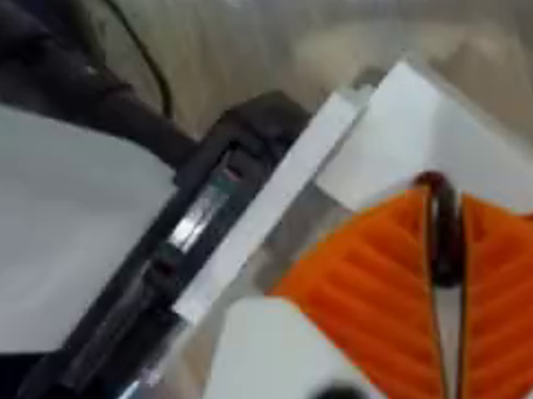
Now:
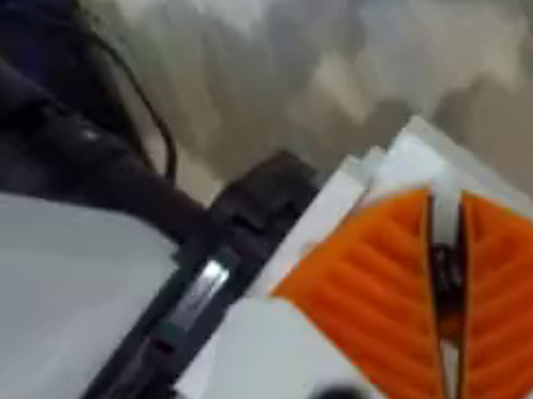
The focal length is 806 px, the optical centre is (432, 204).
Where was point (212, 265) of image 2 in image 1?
[210, 188]
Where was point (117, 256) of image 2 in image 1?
[116, 180]
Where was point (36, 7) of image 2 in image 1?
out of view
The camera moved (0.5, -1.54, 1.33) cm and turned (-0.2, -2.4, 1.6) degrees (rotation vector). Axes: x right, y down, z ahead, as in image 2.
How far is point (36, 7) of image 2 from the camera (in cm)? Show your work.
In image 1: out of view, so can't triangulate
Depth by eye ≈ 37.4 cm
